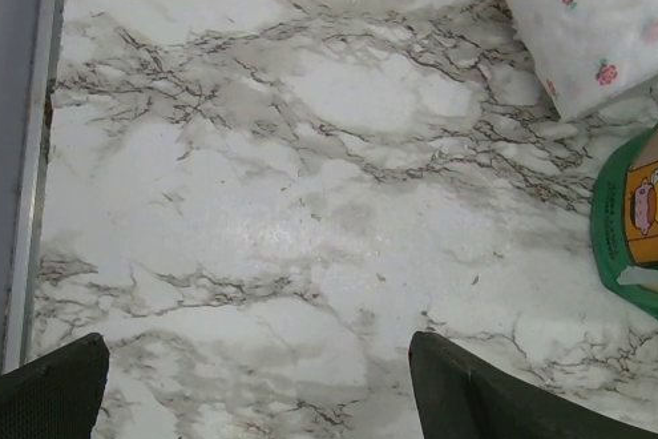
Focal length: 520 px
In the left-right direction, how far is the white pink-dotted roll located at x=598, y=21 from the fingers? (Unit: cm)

Right: 14.9 cm.

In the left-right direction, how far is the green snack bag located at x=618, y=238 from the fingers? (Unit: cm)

Right: 18.3 cm.

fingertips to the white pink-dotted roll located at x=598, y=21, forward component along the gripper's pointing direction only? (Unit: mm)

152 mm.

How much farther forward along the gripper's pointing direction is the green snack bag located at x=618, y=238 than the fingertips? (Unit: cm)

10.7 cm.

